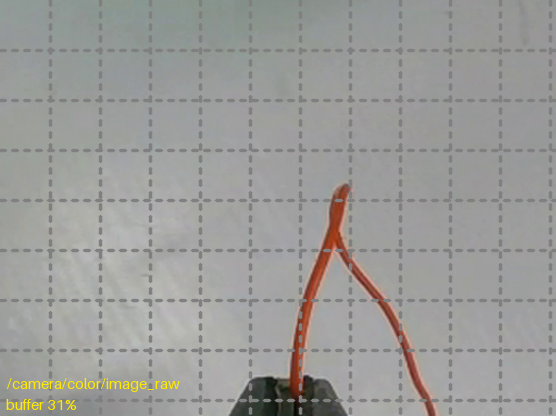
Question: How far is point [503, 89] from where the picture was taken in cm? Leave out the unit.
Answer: 27.5

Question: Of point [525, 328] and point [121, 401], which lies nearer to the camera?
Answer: point [121, 401]

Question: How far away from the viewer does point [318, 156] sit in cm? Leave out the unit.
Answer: 24.7

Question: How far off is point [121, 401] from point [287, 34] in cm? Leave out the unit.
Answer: 11.8

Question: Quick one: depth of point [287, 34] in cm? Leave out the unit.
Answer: 24.8

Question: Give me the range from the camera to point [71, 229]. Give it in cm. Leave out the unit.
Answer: 21.6

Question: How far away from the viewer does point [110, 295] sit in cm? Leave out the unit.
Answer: 21.8

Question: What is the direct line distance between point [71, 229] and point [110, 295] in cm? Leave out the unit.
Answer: 2.0

